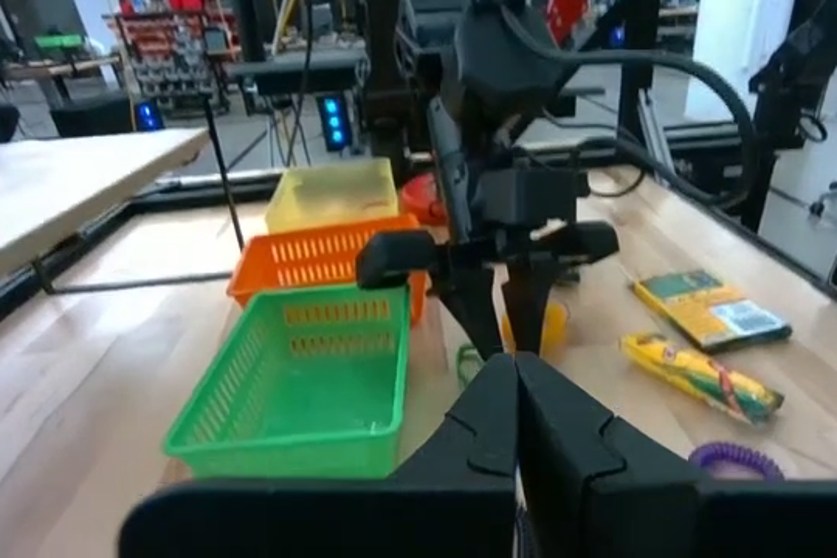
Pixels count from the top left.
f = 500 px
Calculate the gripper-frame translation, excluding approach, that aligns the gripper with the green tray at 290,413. Left by 12.9 centimetres and down by 13.7 centimetres
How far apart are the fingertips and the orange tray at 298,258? Approximately 39.1 centimetres
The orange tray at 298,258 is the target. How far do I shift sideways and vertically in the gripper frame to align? Left by 16.8 centimetres and down by 7.9 centimetres
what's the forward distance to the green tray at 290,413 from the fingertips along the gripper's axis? Approximately 18.4 centimetres
